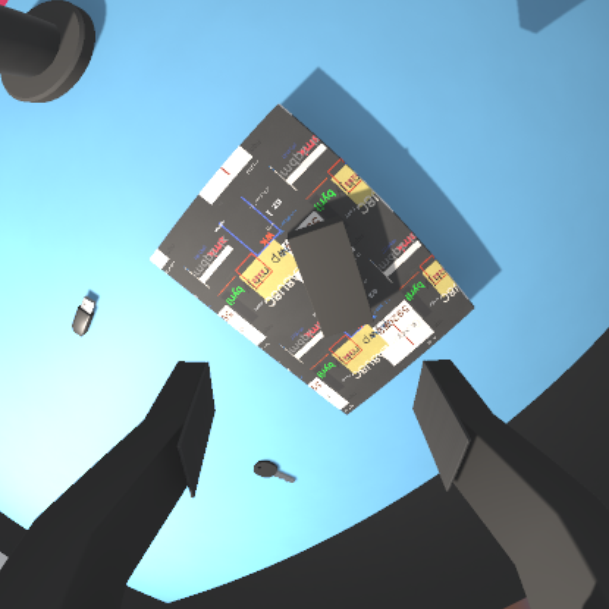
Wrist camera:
Compute the x-y correction (tool frame, no approach) needed to point the gripper at the key. Use inches. Format: JSON Count left and down as positive. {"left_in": 1.0, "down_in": 9.4}
Distance, please: fingertips to pixel (197, 88). Use inches. Format: JSON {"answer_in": 8.9}
Straight-line distance, gripper fingertips to the USB stick in inches? Format: JSON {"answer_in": 10.2}
how far is the hand from the block at the finger tips
Use inches. Format: JSON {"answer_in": 4.8}
